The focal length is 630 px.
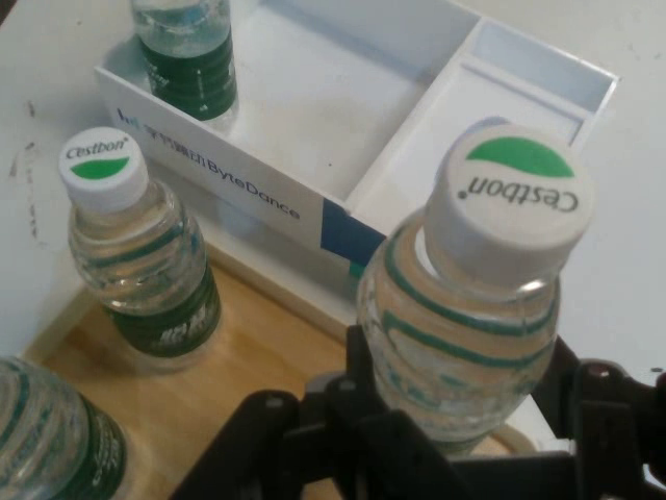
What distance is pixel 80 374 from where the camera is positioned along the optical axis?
40.1 cm

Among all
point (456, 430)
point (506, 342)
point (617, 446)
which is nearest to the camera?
point (617, 446)

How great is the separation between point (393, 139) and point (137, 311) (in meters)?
0.194

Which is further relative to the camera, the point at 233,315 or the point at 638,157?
the point at 638,157

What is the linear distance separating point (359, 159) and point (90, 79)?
0.230 metres

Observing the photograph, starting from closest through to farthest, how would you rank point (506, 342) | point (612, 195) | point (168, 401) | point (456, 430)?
1. point (506, 342)
2. point (456, 430)
3. point (168, 401)
4. point (612, 195)

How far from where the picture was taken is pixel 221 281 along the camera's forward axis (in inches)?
17.15

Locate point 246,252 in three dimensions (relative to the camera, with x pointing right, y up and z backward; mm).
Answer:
(-63, -2, -451)

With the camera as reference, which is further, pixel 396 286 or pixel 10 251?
pixel 10 251

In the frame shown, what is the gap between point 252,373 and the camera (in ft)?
1.336

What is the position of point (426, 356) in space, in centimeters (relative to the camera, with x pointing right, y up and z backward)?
(2.2, -2.5, -14.8)

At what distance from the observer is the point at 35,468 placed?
0.244 metres

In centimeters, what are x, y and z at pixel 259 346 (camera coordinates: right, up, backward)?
(-4.9, -6.4, -41.6)

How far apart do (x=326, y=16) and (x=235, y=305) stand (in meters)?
0.282

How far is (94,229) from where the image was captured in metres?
0.261

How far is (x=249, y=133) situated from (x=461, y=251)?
395 millimetres

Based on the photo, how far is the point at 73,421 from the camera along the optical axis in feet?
0.886

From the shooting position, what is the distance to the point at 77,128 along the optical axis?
0.493 m

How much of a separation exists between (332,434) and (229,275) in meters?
0.318

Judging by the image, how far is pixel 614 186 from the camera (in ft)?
1.640

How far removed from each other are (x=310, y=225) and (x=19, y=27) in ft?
1.066

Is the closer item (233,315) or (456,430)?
(456,430)

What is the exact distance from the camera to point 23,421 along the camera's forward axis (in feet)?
0.765
